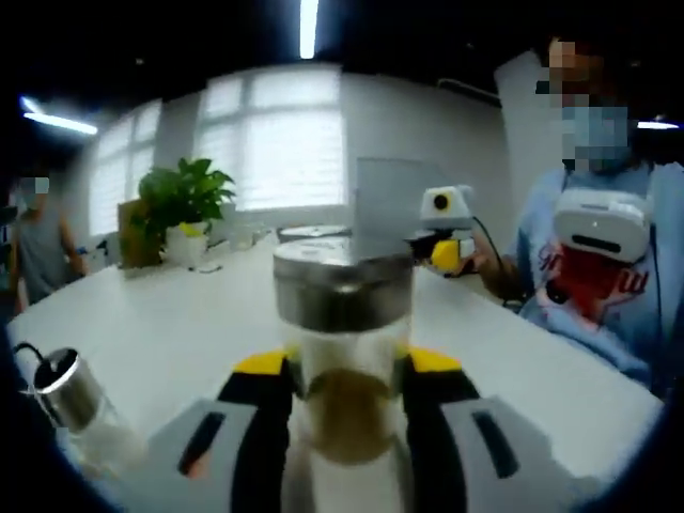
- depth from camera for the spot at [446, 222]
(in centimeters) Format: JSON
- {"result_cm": 29.7}
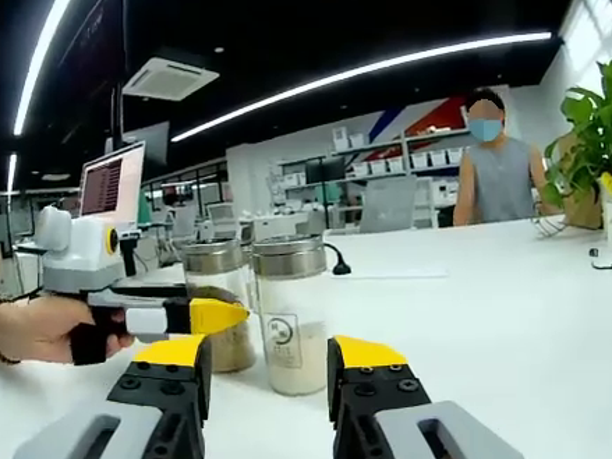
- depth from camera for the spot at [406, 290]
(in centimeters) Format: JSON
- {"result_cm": 42.9}
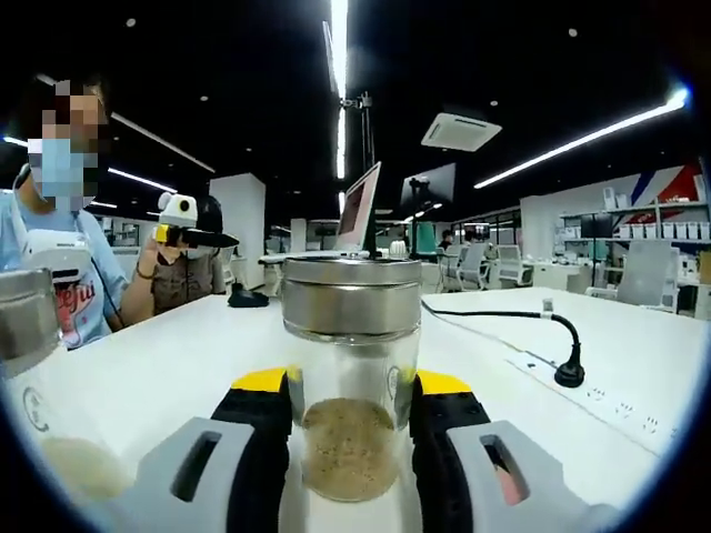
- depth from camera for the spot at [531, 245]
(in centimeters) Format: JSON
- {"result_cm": 390.7}
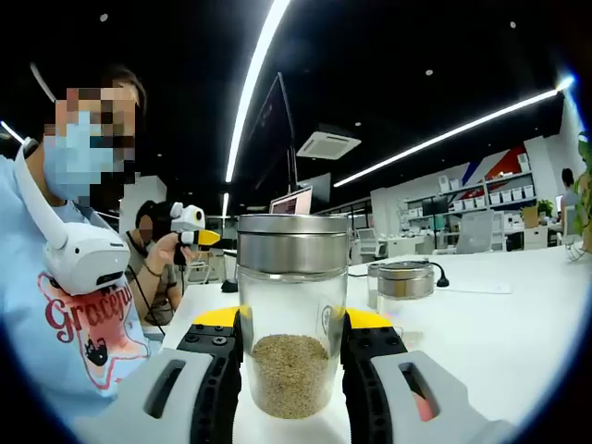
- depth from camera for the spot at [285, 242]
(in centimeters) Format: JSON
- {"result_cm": 7.4}
